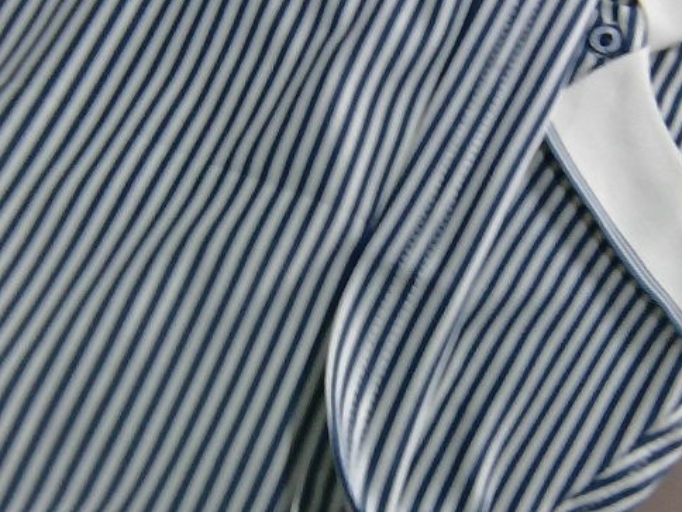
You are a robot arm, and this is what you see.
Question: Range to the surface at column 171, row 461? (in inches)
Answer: Roughly 7.7 inches.

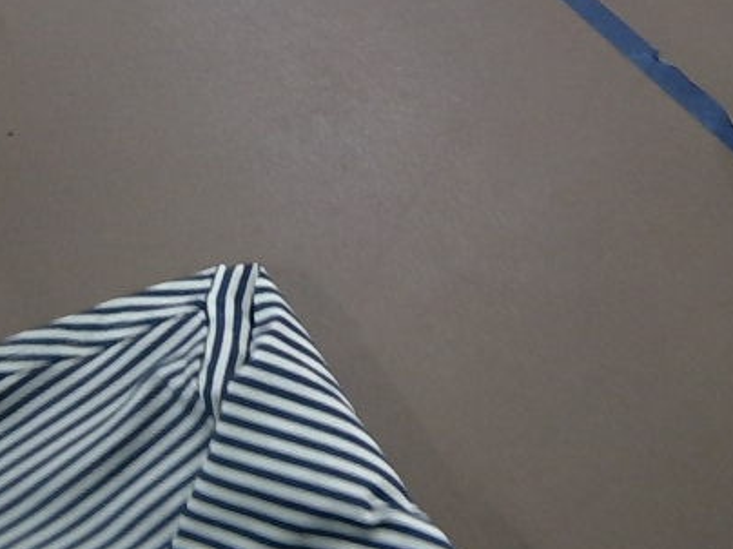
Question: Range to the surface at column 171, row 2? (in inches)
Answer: Roughly 14.0 inches.

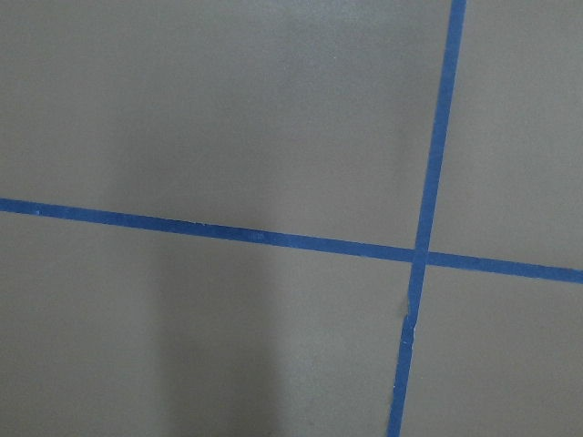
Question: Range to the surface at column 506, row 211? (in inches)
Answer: Roughly 12.0 inches.

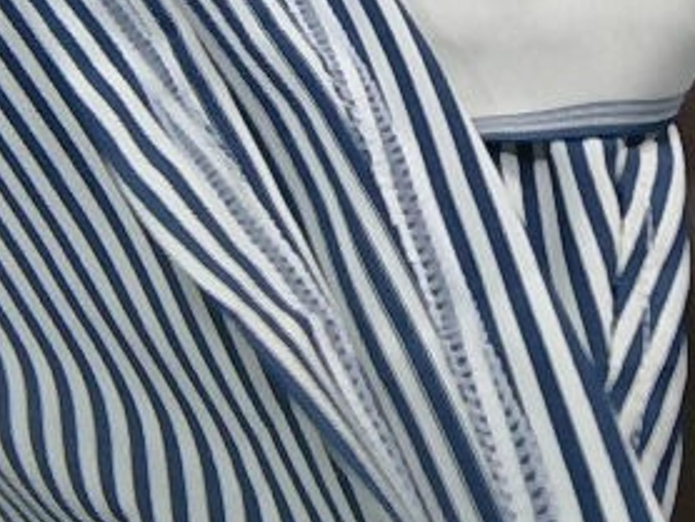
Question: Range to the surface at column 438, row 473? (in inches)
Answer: Roughly 7.7 inches.

